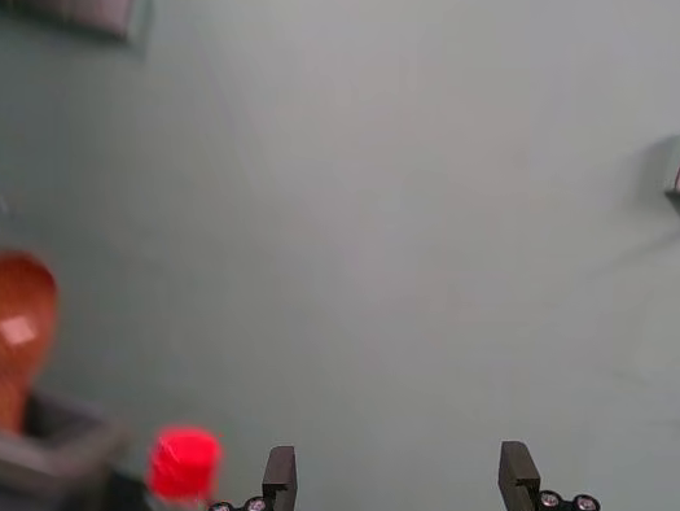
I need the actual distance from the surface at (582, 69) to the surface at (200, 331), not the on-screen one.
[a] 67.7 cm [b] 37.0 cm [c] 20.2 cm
[a] 67.7 cm
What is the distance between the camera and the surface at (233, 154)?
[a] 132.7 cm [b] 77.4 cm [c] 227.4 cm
[b] 77.4 cm
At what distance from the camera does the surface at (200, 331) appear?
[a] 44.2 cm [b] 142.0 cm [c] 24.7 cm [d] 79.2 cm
[d] 79.2 cm
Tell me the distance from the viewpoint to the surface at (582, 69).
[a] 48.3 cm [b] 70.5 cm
[b] 70.5 cm
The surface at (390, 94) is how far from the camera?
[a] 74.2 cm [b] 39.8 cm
[a] 74.2 cm
